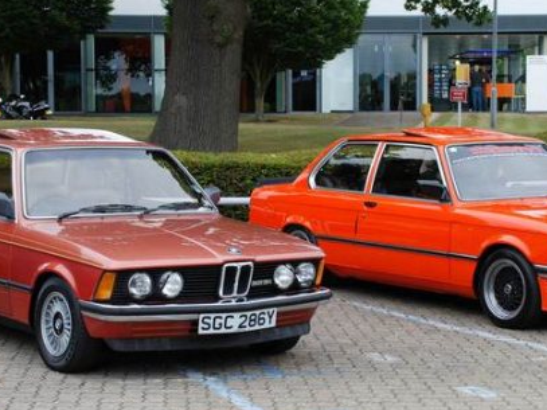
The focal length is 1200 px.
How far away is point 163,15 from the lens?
2098 inches

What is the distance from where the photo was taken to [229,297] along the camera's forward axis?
7.52m

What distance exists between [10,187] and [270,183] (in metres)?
3.97

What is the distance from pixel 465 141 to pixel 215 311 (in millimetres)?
4011

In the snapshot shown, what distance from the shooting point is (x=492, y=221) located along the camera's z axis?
31.2 ft

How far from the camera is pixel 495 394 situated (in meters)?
7.27

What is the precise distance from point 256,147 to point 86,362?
15624mm

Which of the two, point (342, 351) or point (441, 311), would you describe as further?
point (441, 311)

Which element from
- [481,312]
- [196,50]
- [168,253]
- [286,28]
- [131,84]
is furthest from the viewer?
[131,84]

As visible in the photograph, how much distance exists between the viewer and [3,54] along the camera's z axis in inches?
1838

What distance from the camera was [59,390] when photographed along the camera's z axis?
7.27m

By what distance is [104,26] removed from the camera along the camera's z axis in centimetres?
4798

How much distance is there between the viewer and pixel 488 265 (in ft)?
31.6

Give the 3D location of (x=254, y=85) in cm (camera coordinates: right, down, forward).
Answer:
(-79, -500, 5040)

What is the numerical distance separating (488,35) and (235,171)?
43075 millimetres

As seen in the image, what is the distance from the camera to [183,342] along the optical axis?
747cm

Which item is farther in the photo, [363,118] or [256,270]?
[363,118]

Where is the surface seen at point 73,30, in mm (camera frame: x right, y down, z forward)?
(-7646, -6671, 46011)

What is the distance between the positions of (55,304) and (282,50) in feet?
123

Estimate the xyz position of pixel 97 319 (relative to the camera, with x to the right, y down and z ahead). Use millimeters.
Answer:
(-1063, 689, 7262)

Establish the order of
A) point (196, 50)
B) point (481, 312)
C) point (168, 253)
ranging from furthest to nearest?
1. point (196, 50)
2. point (481, 312)
3. point (168, 253)

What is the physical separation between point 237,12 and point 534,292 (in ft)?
31.2

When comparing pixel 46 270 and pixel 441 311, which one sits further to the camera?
pixel 441 311
